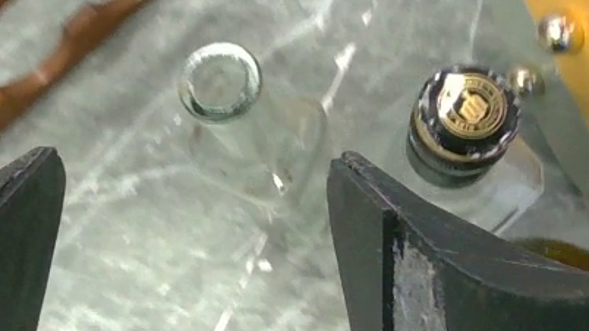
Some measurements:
Suppose a camera move to centre the bottle at (x=456, y=154) is too small. Which side of centre will the bottle at (x=456, y=154) still be on, right or left? Return JSON. Answer: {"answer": "right"}
If the image were rotated by two quarter turns, would the black cap at (x=465, y=114) sit on the right or left? Return JSON. Answer: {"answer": "left"}
